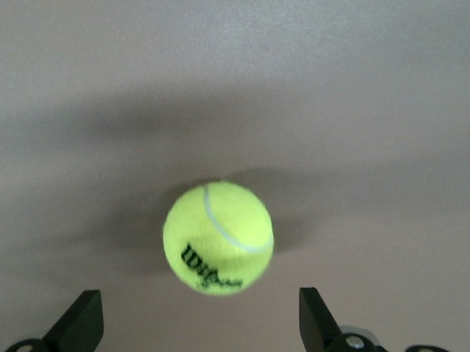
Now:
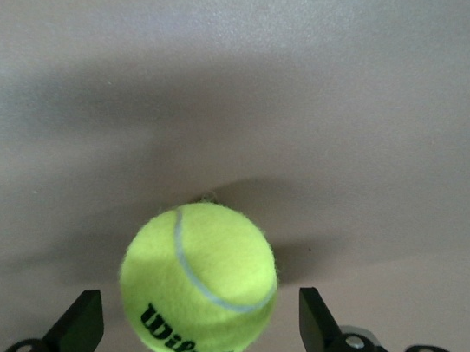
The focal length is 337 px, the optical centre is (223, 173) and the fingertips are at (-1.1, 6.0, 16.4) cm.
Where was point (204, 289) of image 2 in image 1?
[225, 234]
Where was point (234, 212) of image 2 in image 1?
[244, 188]
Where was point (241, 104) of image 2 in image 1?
[248, 114]
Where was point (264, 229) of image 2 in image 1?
[264, 201]
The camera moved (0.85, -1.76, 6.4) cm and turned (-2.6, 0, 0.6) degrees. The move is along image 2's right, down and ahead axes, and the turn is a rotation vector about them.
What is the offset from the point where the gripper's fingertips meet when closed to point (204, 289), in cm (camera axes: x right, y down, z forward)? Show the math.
Match in image 1: (225, 234)
Lens distortion: small
With the camera's turn undone = (225, 234) rotated by (2.6, 0, -0.6) degrees = (226, 218)
Parallax in y = 218 - 289 = -71 px
Pixels from centre = 218 - 173 = 45 px
Depth = (focal length · move down - pixels from centre · move ahead) / parallax = (337 · (-1.76) - 45 · 6.4) / (-71) = (-593.12 - 288) / (-71) = -881.12 / (-71) = 12.4 cm
Right of the camera = (x - centre x) · depth / focal length = (204 - 223) · 12.4 / 337 = -0.7 cm
Down from the camera = (y - centre y) · depth / focal length = (289 - 173) · 12.4 / 337 = 4.3 cm
From the fingertips = (right, down, depth) - fingertips = (-0.7, 4.3, 12.4) - (-1.1, 6.0, 16.4) = (0.4, -1.7, -4.0) cm
Would the fingertips close on that exact spot? no
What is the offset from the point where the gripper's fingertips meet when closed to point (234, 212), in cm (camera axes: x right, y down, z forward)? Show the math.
Match in image 1: (244, 188)
Lens distortion: small
With the camera's turn undone = (244, 188) rotated by (2.6, 0, -0.6) degrees = (244, 172)
Parallax in y = 172 - 212 = -40 px
Pixels from centre = 172 - 173 = -1 px
Depth = (focal length · move down - pixels from centre · move ahead) / parallax = (337 · (-1.76) - (-1) · 6.4) / (-40) = (-593.12 - (-6.4)) / (-40) = -586.72 / (-40) = 14.7 cm
Right of the camera = (x - centre x) · depth / focal length = (234 - 223) · 14.7 / 337 = 0.5 cm
Down from the camera = (y - centre y) · depth / focal length = (212 - 173) · 14.7 / 337 = 1.7 cm
From the fingertips = (right, down, depth) - fingertips = (0.5, 1.7, 14.7) - (-1.1, 6.0, 16.4) = (1.6, -4.3, -1.7) cm
Would the fingertips close on that exact spot? no
